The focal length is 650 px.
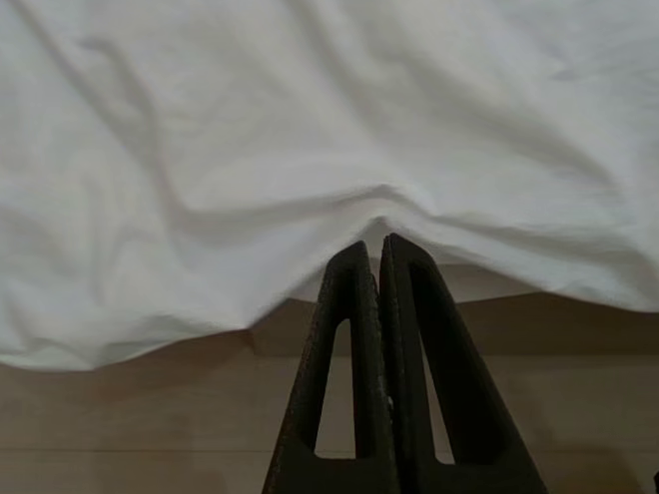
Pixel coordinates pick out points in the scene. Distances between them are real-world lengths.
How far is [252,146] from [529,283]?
0.186 metres

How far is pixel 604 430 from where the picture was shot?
30.45 inches

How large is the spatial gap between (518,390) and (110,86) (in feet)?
2.034

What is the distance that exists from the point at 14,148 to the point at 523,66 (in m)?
0.299

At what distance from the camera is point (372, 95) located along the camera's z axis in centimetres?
38.2

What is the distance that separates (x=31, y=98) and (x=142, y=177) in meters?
0.080

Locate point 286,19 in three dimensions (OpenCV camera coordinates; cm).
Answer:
(-2.5, -12.9, 38.1)

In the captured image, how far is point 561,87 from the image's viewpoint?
363mm

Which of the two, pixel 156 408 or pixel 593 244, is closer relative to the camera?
pixel 593 244

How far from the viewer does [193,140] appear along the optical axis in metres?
0.386

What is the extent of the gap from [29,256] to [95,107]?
100 millimetres

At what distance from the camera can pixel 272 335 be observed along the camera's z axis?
0.825m

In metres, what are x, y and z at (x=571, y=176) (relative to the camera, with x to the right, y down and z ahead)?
(0.134, -0.039, 0.368)

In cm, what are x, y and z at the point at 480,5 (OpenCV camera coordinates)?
(8.2, -13.1, 36.5)

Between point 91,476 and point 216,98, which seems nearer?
point 216,98

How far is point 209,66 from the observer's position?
0.381m

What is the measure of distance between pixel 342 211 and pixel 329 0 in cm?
11.8

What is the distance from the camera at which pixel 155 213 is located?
0.402 meters

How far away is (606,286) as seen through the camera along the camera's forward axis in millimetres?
393

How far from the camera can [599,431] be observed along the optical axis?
0.772 metres
